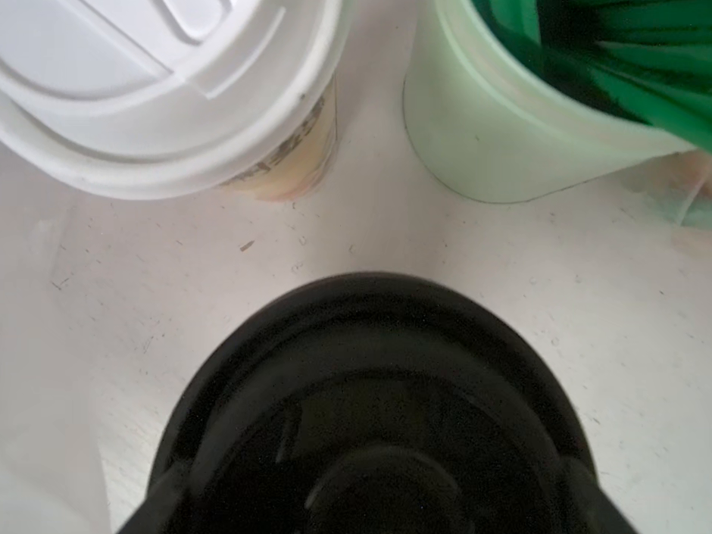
[request] Depth reading at the black lid at pixel <377, 360>?
[reply] About 3.6 inches.
[request] How much distance lies between the black lid at pixel <377, 360> and the point at <252, 382>, point to point?
[reply] About 0.9 inches.
[request] Depth ordering question: the point at <465, 504> in front of the point at <688, 512> relative to the camera?
[reply] Yes.
[request] What's the depth to the point at <169, 269>?
[reply] About 11.0 inches.
